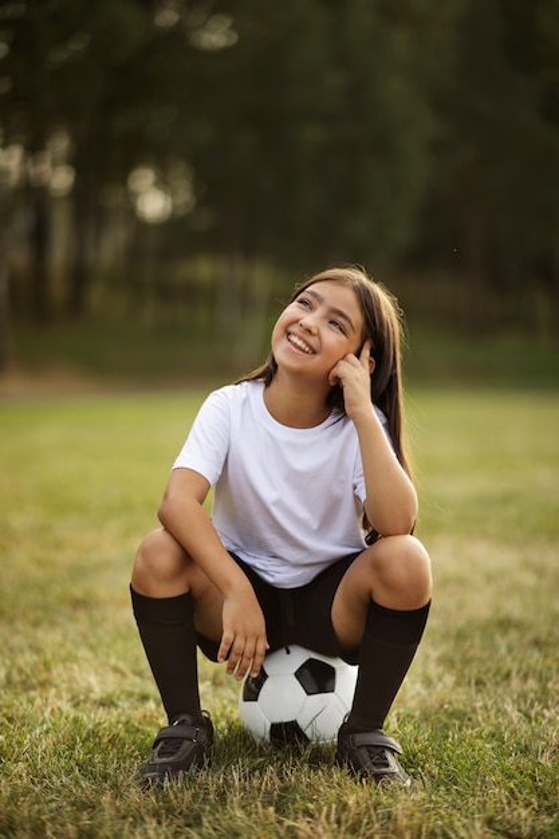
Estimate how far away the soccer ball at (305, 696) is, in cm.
270.1
